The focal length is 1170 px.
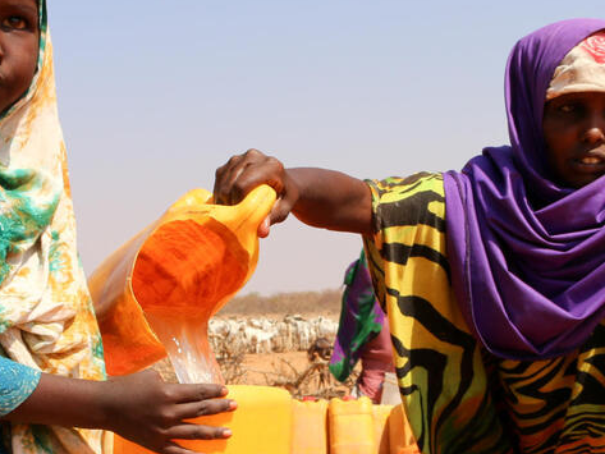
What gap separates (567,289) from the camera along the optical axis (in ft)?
8.78

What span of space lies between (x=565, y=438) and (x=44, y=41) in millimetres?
1561

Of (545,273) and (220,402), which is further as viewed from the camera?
(545,273)

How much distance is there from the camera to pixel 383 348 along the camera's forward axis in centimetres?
954

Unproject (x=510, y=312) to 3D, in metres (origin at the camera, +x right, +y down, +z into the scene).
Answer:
(0.48, 0.20, 2.73)

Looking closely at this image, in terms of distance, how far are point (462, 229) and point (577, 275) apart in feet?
0.94

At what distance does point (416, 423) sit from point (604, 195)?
0.73 m

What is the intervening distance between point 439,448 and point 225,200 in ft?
3.36

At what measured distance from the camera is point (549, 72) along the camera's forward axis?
9.18 ft

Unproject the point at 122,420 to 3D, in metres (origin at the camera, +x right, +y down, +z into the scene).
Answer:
(-0.28, 0.30, 1.83)

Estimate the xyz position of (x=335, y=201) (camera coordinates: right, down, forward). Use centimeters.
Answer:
(8, -6, 271)

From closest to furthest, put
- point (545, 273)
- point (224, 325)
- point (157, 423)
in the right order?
1. point (157, 423)
2. point (545, 273)
3. point (224, 325)

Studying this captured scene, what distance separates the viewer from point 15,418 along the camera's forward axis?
1.88m

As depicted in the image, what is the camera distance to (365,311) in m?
9.17

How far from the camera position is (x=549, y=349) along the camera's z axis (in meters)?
2.72

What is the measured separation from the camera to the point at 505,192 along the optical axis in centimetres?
281

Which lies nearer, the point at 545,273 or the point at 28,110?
the point at 28,110

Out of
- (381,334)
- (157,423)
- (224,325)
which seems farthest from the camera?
(224,325)

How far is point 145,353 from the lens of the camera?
2168 mm

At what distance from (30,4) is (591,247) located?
53.8 inches

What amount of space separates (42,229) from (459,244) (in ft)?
3.68

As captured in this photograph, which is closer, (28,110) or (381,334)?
(28,110)

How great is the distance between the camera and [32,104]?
6.63ft
